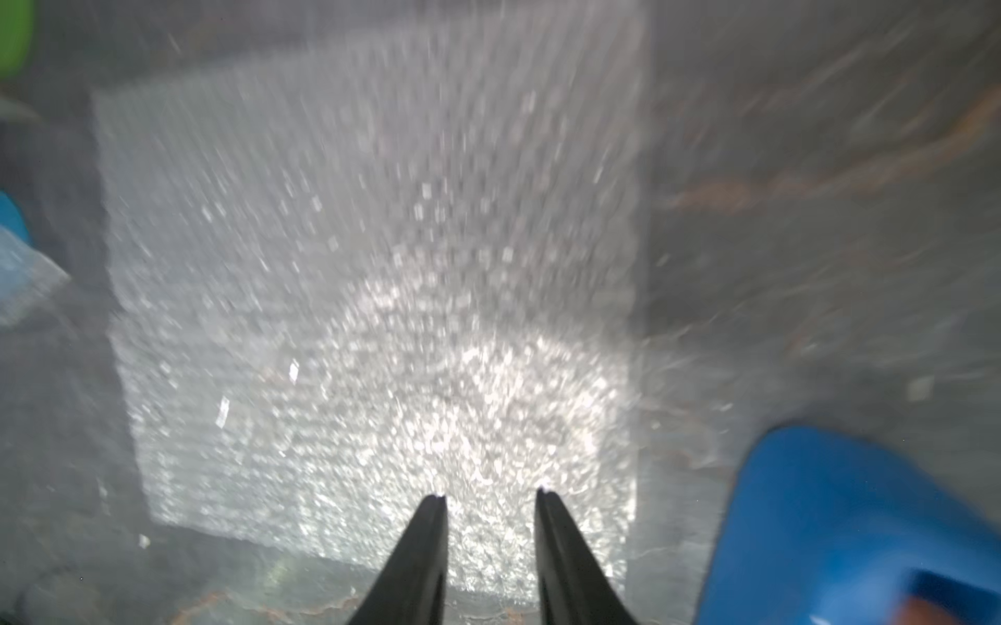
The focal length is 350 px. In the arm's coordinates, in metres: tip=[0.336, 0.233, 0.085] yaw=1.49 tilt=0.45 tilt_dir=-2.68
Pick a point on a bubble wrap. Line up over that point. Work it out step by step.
Bubble wrap: pixel (373, 198)
Where the gripper would land: (530, 412)
Offset right in the image ≈ -0.079 m
Offset up in the image ≈ 0.096 m
Image right, in the arm's axes = (cos(yaw), sin(yaw)) = (cos(1.49), sin(1.49)) = (0.081, 0.997)
Image up, in the arm's axes = (-sin(yaw), cos(yaw)) = (-0.997, 0.081)
Move = offset right × image right + offset up × image up = -0.079 × (0.081, 0.997) + 0.096 × (-0.997, 0.081) = (-0.102, -0.071) m
Target = tip + move = (0.336, 0.233) + (-0.102, -0.071) = (0.234, 0.162) m
Distance to move = √((-0.102)² + (-0.071)²) = 0.124 m
Lined up before the move (within 0.02 m)? 0.124 ≥ 0.02, so no
